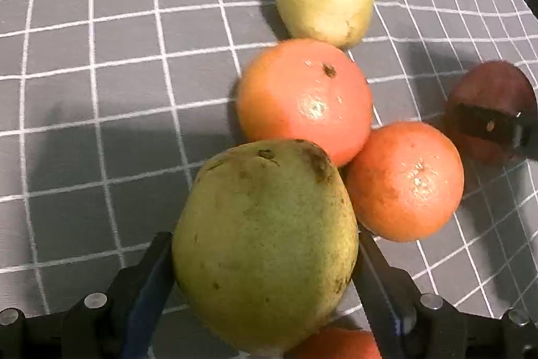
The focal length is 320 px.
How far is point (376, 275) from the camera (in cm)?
8.6
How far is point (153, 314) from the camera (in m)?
0.08
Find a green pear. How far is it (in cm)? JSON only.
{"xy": [265, 235], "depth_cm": 7.9}
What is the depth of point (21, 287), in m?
0.10
